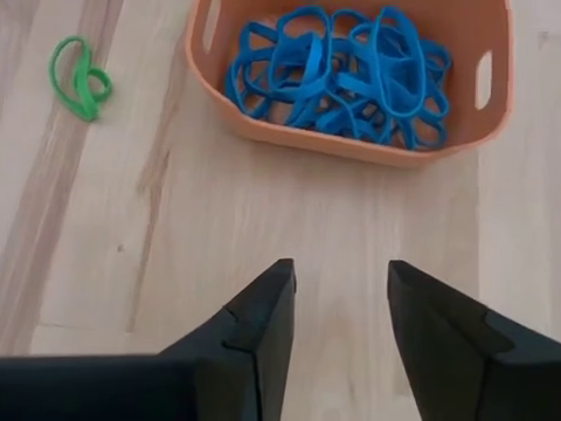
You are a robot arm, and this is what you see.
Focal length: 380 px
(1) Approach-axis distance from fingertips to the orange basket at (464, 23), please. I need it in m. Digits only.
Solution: 0.143
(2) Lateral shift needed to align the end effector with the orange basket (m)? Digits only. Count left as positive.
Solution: -0.079
